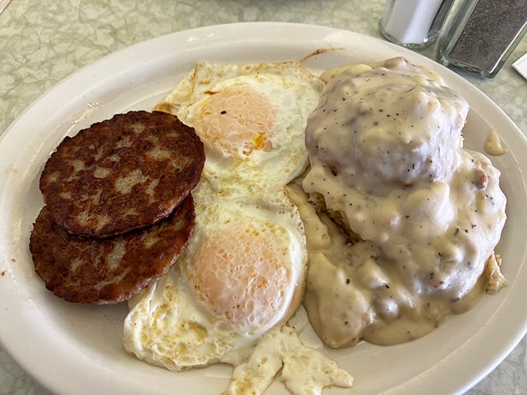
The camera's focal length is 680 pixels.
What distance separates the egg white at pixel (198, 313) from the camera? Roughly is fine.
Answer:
345 mm
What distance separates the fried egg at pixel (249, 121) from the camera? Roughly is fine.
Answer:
394 mm
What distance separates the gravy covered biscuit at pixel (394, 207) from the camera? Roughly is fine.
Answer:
343 mm
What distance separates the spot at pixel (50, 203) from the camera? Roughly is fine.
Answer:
357 mm
